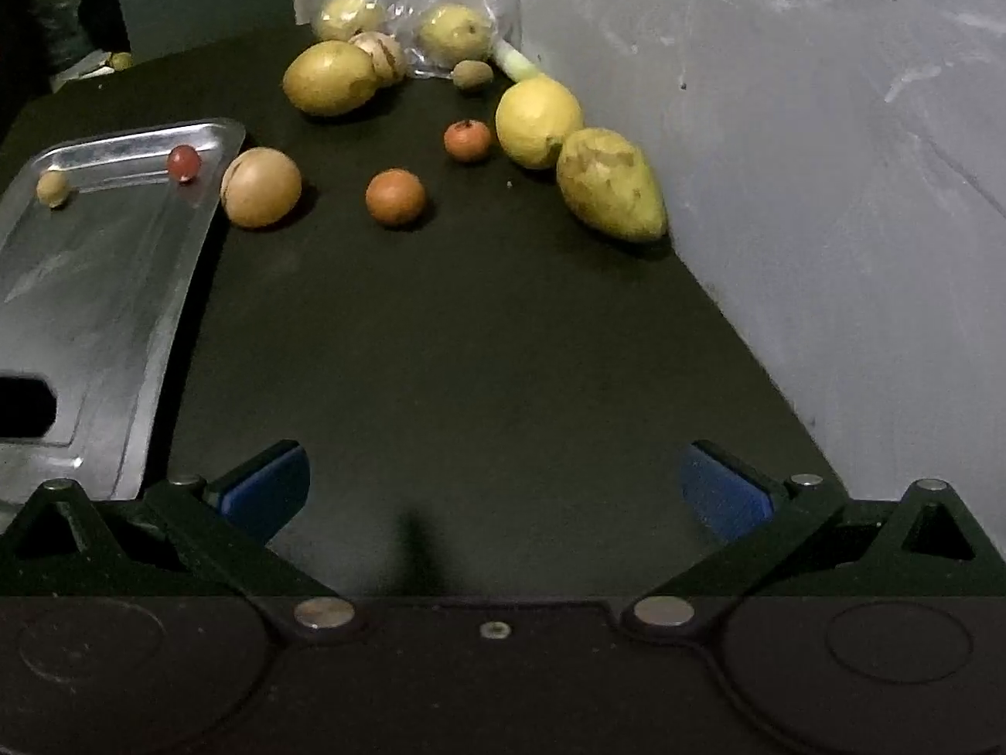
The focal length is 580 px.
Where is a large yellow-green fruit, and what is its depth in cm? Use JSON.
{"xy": [329, 77], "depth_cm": 35.8}
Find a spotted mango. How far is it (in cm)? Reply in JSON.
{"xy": [609, 184], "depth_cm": 29.2}
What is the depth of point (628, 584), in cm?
20.0
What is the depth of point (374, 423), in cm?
23.9
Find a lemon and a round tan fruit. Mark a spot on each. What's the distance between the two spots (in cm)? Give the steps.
Lemon: at (536, 122), depth ≈ 32.3 cm
Round tan fruit: at (260, 186), depth ≈ 29.5 cm
Difference in the image plane ≈ 15.8 cm
Depth difference = 32.3 − 29.5 = 2.8 cm
Straight-line distance = √(difference in the image plane² + depth difference²) = √(15.8² + 2.8²) = 16.0 cm
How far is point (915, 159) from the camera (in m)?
0.164
